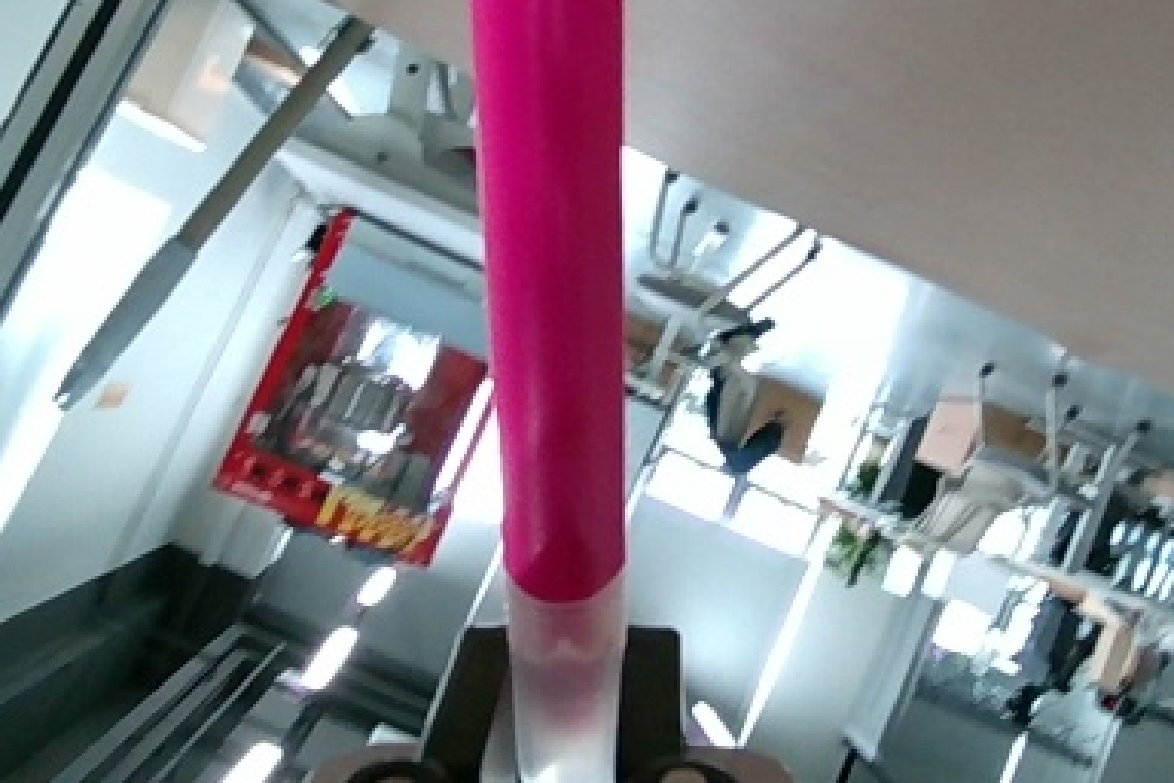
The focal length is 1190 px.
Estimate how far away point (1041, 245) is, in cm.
63.8
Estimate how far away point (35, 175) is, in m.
0.813
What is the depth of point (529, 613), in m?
0.129
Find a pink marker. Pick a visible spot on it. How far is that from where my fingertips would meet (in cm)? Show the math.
Where the fingertips would meet: pixel (566, 694), depth ≈ 16.4 cm
Pink marker: pixel (541, 175), depth ≈ 10.3 cm
Ahead = object depth - fingertip depth = 10.3 - 16.4 = -6.1 cm
Right of the fingertips ≈ 0.2 cm
Down from the fingertips ≈ -6.9 cm
Total distance = √(ahead² + right² + down²) = √((-6.1)² + 0.2² + (-6.9)²) = 9.2 cm
